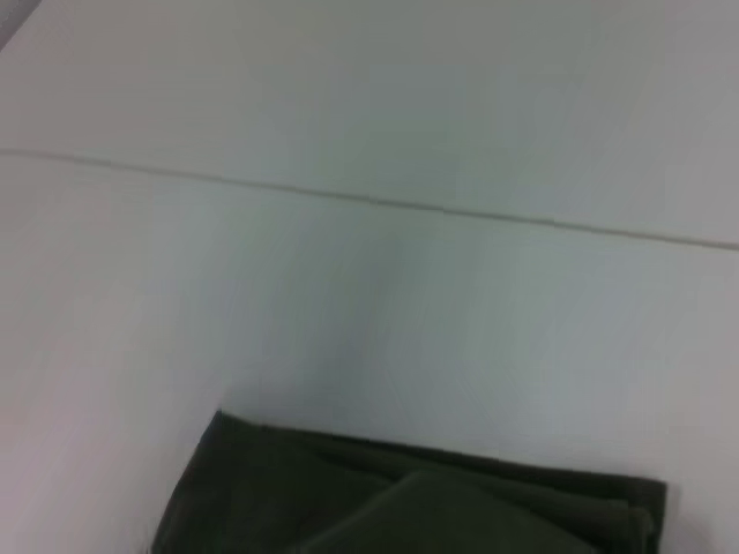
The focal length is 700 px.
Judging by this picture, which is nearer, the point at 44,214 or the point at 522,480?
the point at 522,480

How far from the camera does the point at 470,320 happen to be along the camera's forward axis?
1.253ft

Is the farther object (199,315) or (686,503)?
(199,315)

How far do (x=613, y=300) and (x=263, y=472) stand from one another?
0.200 metres

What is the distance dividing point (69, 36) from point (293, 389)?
52.3cm

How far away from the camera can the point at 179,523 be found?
1.175 ft

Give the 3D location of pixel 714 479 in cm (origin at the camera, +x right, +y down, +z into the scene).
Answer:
(14.4, 8.5, 30.1)

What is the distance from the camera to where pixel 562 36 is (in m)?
0.488

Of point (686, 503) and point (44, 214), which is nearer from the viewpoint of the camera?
point (686, 503)

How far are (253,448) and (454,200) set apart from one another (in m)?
0.190

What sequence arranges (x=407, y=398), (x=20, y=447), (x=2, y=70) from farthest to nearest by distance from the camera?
(x=2, y=70)
(x=20, y=447)
(x=407, y=398)

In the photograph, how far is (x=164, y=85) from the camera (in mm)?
610

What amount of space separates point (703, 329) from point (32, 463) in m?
0.381

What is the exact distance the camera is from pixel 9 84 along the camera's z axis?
27.74 inches

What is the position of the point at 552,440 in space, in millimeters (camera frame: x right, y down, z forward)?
(83, 75, 331)

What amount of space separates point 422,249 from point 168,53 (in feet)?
1.181

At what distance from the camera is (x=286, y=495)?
348 millimetres

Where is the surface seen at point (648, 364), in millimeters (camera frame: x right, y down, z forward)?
(131, 40, 339)

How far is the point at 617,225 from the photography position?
1.275 ft

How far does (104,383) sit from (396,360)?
18.9cm

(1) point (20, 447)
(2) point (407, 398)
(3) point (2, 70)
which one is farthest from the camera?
(3) point (2, 70)

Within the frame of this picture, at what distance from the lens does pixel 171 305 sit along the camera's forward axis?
456 millimetres

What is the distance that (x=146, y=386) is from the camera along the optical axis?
42.4 centimetres
